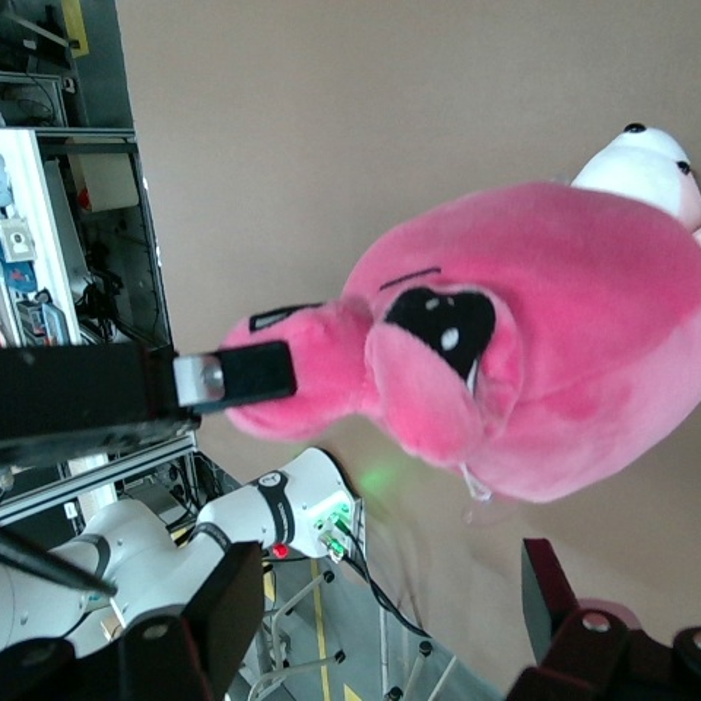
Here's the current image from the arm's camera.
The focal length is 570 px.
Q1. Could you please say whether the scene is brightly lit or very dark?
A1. Brightly lit

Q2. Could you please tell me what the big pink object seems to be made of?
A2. Soft plush fabric

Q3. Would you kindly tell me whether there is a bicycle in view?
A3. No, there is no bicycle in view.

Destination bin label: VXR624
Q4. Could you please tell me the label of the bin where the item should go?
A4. VXR624

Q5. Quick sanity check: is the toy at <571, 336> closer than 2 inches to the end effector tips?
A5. No.

